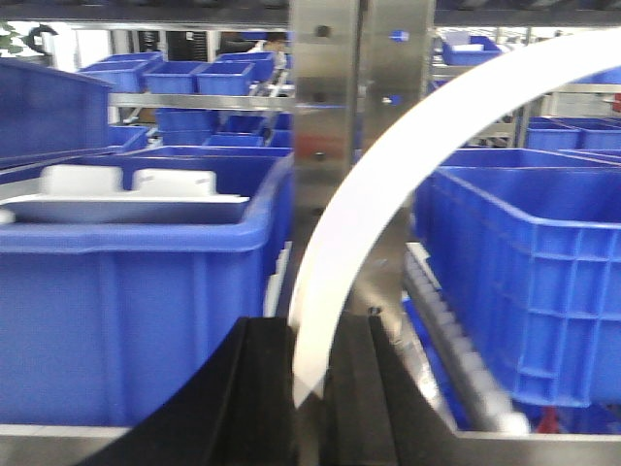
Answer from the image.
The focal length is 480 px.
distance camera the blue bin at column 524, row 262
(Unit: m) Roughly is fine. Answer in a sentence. Along the camera's viewing axis, the blue bin at column 524, row 262 is 0.39 meters out.
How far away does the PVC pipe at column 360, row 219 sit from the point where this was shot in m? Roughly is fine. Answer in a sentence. The range from the camera to the PVC pipe at column 360, row 219 is 0.10 meters.
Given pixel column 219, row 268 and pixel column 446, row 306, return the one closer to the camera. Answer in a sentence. From the camera's viewpoint, the closer of pixel column 219, row 268 and pixel column 446, row 306 is pixel column 219, row 268.
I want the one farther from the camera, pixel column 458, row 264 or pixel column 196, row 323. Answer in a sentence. Looking at pixel column 458, row 264 and pixel column 196, row 323, the one further back is pixel column 458, row 264.
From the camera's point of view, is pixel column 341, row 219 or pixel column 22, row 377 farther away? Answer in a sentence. Comparing pixel column 341, row 219 and pixel column 22, row 377, the more distant object is pixel column 22, row 377.
